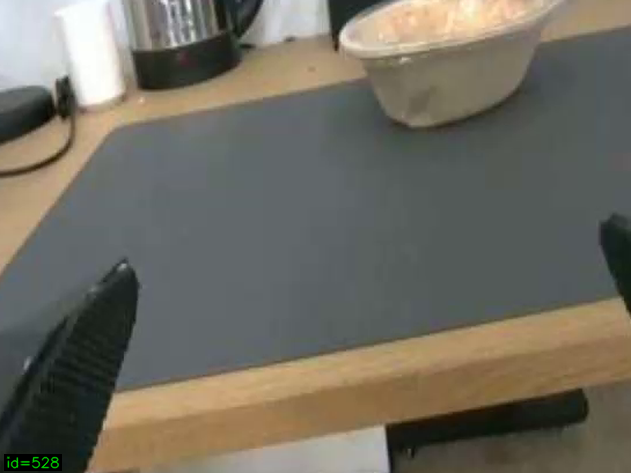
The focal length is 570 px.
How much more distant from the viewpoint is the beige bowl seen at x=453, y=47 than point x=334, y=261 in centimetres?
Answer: 8.6
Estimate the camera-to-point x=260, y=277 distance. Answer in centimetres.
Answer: 33.0
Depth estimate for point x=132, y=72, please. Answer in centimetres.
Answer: 81.8
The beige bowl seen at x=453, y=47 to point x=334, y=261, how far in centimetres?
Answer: 17.2
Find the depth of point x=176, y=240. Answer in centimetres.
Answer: 38.6
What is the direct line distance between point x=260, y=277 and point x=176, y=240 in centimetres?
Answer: 8.5
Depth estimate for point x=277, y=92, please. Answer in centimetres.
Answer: 64.4
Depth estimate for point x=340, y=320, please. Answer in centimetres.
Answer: 28.5
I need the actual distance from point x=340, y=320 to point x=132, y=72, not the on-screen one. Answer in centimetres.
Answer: 63.7
